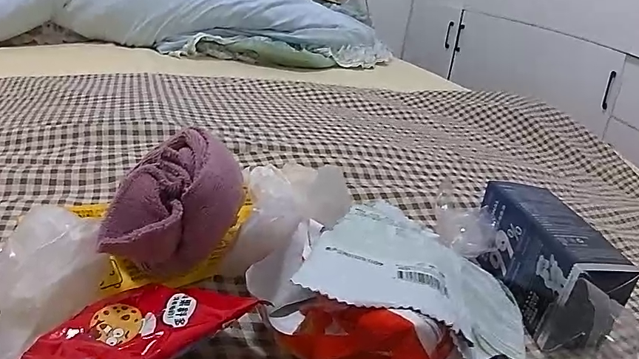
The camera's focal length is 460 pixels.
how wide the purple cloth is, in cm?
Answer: 5.7
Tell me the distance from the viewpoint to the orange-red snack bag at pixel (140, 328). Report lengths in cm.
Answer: 17.1
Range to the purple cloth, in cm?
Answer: 21.2
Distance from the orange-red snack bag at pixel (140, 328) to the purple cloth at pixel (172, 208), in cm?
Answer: 6.4
